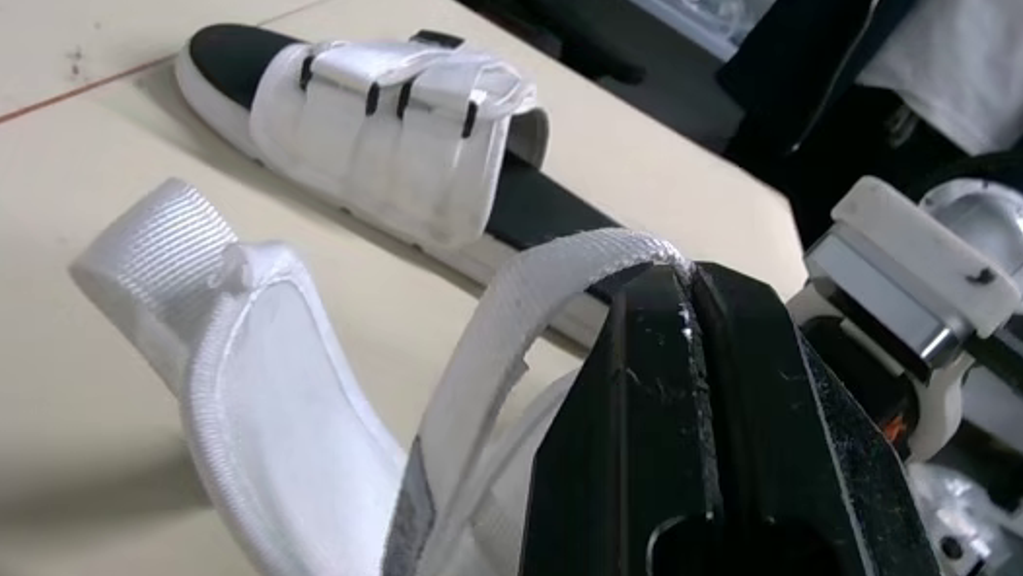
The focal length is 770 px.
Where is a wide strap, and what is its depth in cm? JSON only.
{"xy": [395, 131], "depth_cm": 31.4}
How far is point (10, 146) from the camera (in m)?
0.268
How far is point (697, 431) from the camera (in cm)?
6.2
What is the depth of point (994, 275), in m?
0.192
